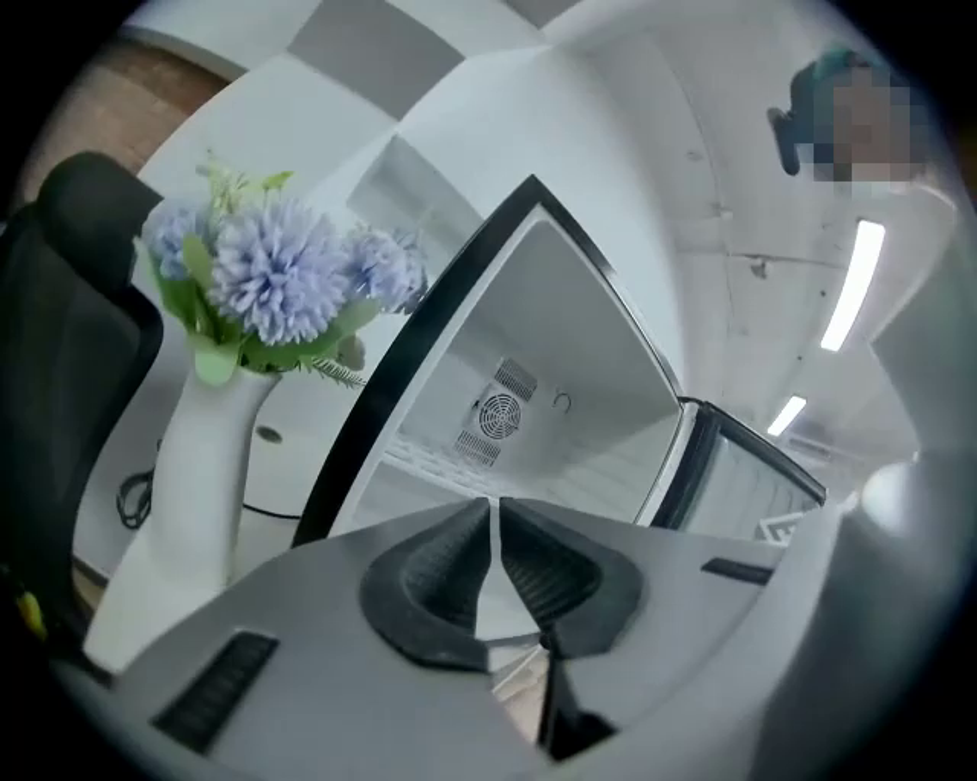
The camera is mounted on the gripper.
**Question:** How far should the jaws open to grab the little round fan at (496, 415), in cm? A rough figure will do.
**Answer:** 8 centimetres

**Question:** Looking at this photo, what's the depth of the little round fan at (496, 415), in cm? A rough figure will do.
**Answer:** 40 centimetres

